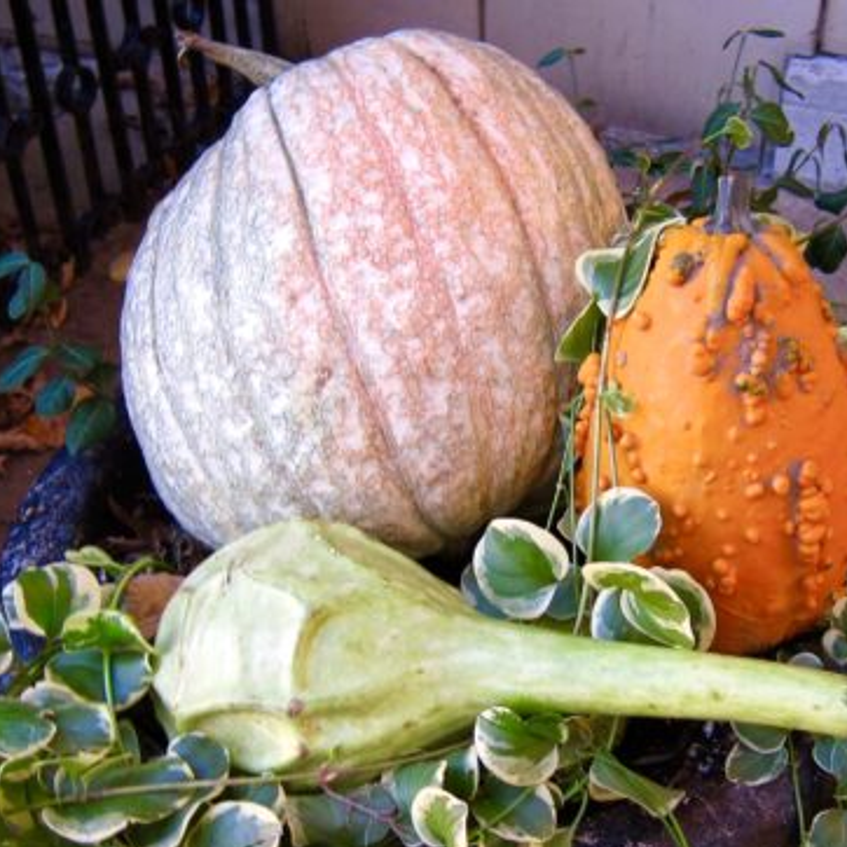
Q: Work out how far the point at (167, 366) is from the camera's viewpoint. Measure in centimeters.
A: 104.8
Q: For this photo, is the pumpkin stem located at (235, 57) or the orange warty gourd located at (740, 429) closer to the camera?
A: orange warty gourd
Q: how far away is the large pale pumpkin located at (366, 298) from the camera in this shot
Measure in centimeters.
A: 100.2
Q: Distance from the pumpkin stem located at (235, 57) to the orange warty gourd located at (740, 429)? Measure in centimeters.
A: 36.9
